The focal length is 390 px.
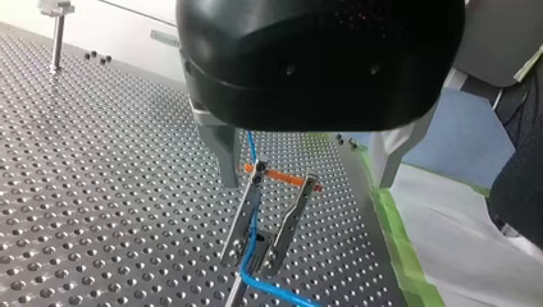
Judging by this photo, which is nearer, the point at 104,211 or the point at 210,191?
the point at 104,211

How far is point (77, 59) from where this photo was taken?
2.365 feet

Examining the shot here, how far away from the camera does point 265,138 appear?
68.7cm

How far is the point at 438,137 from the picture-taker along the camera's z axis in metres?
1.019

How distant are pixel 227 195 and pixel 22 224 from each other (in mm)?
213

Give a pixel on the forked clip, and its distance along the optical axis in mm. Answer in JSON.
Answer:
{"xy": [291, 216], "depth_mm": 194}

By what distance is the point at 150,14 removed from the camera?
3.207ft

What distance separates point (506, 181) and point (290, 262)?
0.622m

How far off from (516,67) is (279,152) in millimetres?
925

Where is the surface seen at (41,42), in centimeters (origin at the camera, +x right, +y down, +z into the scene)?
(-43.9, -23.0, 73.1)

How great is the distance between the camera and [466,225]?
2.214ft

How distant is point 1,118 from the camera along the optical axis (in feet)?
1.503

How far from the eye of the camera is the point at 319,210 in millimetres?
520

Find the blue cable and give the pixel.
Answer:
[251, 146]

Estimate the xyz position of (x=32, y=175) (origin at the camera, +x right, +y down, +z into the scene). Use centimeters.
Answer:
(-23.9, 1.0, 38.5)

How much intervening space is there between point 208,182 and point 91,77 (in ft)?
1.105

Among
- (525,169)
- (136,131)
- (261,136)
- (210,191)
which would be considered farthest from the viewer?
(525,169)

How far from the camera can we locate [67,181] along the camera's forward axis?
0.396 meters

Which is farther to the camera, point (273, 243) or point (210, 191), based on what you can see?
point (210, 191)
